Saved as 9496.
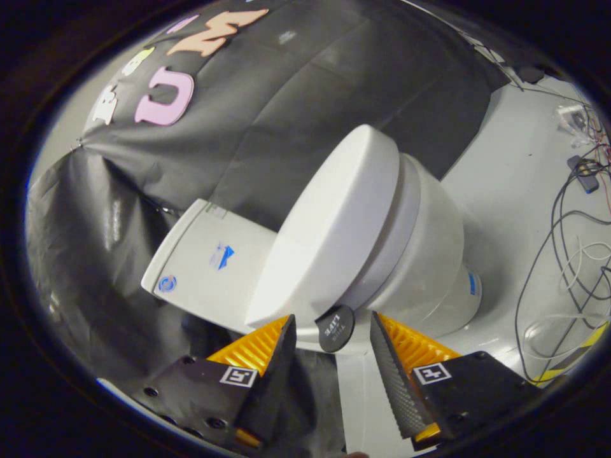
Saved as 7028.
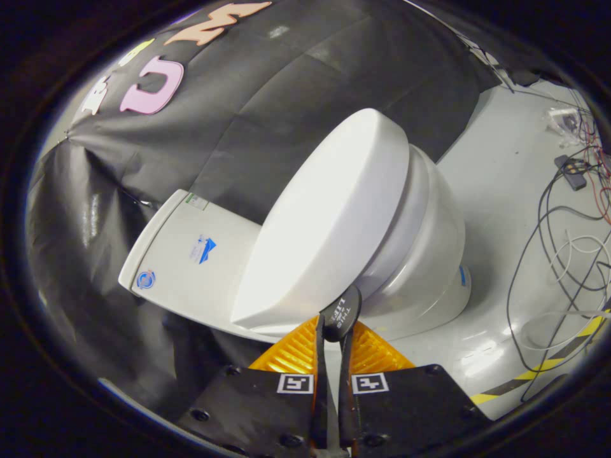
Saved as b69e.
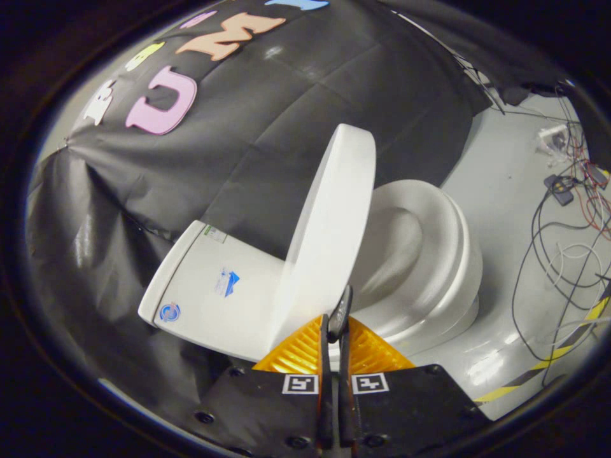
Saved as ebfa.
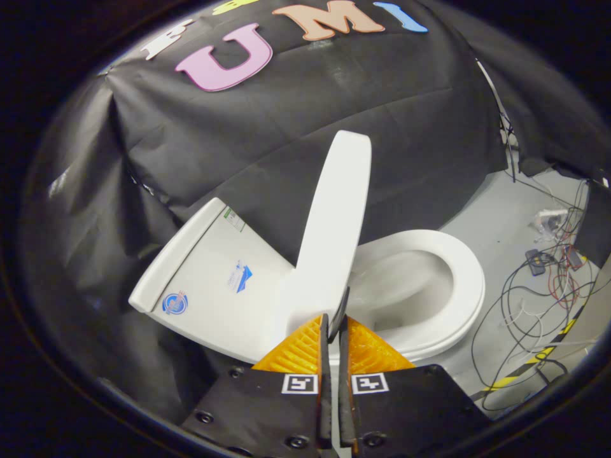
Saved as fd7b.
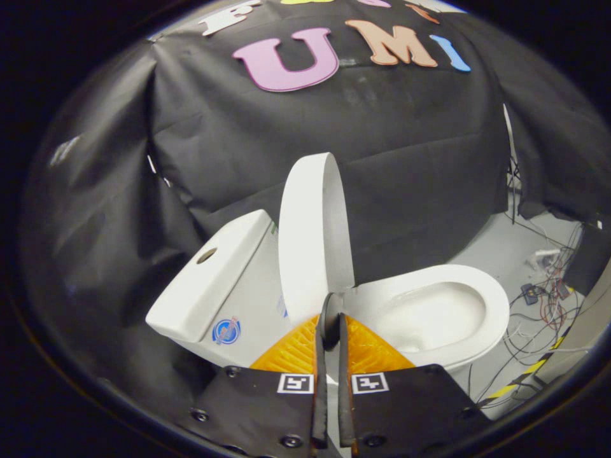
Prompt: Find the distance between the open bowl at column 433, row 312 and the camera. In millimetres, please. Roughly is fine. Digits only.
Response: 436

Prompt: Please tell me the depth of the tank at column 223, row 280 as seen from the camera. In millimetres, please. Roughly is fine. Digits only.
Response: 259

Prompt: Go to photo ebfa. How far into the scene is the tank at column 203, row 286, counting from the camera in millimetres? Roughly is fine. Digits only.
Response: 342

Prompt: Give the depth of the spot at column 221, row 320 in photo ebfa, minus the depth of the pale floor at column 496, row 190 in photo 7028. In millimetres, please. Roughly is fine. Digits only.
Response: -58

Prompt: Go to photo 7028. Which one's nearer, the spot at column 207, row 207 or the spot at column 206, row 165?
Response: spot at column 207, row 207

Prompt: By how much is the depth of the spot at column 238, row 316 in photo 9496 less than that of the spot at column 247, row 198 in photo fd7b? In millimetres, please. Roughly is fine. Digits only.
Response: 200

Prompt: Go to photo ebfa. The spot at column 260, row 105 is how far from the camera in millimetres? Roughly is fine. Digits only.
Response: 516

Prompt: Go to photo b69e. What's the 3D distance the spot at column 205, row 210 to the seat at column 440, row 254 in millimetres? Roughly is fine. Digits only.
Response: 736

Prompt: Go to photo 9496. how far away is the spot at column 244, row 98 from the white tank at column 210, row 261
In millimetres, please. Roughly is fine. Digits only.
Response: 572

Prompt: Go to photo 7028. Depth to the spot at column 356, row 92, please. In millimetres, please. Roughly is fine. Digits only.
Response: 487

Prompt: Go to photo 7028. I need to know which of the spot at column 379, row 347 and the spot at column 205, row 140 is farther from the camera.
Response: spot at column 205, row 140

